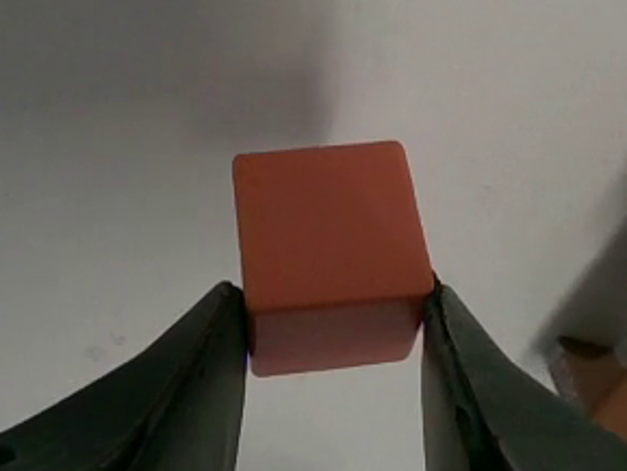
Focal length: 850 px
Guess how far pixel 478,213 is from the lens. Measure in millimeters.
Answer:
Around 213 mm.
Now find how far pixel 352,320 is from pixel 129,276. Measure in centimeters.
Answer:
It comes to 9.7 cm.
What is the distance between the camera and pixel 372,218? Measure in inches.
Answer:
Close to 5.5 in.
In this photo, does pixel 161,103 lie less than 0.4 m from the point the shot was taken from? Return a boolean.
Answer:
true
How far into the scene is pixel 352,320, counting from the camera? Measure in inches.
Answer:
5.4 in from the camera.
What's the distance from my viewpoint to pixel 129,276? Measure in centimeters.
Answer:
I'd estimate 21.8 cm.
